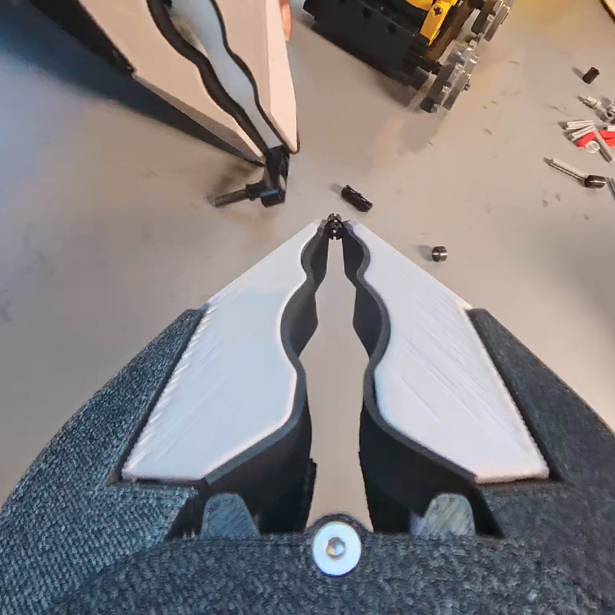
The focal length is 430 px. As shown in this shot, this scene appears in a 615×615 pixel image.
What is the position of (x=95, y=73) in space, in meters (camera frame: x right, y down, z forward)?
(-0.097, -0.111, 0.201)

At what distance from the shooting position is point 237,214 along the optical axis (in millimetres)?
190

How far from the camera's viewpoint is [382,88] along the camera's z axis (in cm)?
23.5

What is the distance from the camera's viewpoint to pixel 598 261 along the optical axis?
0.22m

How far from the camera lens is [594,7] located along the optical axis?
1.037ft

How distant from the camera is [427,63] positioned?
219 millimetres

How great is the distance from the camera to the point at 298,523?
155mm

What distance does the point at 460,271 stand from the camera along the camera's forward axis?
0.664 feet

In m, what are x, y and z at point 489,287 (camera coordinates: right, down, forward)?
(0.089, -0.012, 0.203)

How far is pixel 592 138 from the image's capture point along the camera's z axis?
0.25 meters

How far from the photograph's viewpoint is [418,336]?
3.45 inches

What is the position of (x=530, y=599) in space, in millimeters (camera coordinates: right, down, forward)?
(25, 31, 49)

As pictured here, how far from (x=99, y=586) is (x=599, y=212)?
0.28m
